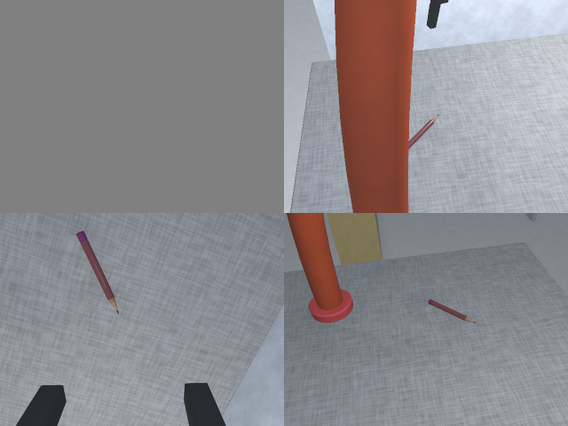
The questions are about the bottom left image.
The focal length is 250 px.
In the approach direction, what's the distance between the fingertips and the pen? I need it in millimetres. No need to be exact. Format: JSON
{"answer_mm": 226}
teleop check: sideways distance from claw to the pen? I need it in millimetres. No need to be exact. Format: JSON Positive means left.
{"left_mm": 50}
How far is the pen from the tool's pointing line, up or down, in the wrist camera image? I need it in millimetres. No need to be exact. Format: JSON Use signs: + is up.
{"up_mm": 3}
